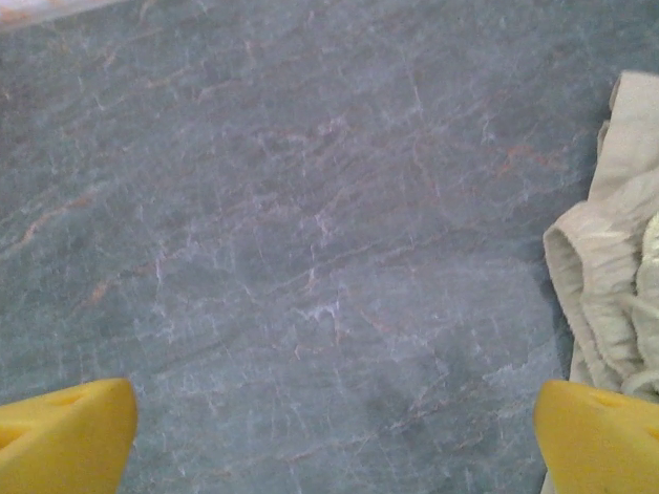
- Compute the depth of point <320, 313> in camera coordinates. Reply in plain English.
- That's 30.2cm.
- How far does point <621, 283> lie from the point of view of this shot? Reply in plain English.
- 22.3cm.
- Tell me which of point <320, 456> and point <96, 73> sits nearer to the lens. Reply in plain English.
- Going with point <320, 456>.
